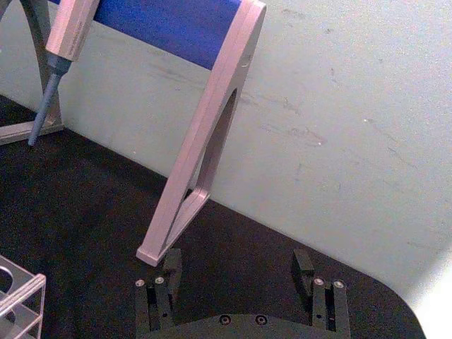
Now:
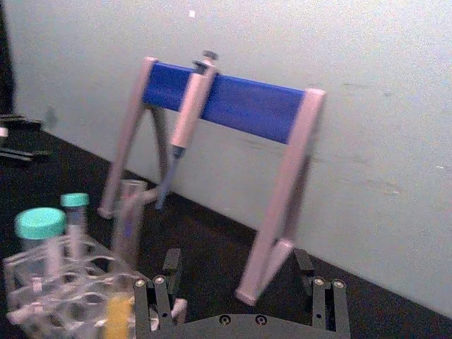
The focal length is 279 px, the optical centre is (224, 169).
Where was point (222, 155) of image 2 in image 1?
[129, 84]
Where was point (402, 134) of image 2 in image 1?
[337, 80]
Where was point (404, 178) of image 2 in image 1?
[330, 129]
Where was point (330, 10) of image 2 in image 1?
out of view
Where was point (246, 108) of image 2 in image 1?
[161, 13]
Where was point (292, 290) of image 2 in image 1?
[202, 246]
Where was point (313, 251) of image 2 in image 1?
[229, 202]
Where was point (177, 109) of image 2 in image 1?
[59, 1]
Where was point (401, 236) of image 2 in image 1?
[317, 189]
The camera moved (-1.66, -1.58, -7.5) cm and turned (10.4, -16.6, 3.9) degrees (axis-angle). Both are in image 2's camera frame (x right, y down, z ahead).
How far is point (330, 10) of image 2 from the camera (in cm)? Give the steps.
Same point in image 1: out of view, so can't triangulate
Estimated depth ≈ 39.7 cm
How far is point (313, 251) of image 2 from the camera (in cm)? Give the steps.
Same point in image 1: (229, 202)
Lens distortion: small
With the camera's turn undone = (229, 202) rotated by (-10.4, 16.6, -3.9) degrees = (319, 255)
Shift in x = 319 - 313 = 6 px, too small to triangulate
Estimated depth ≈ 49.0 cm
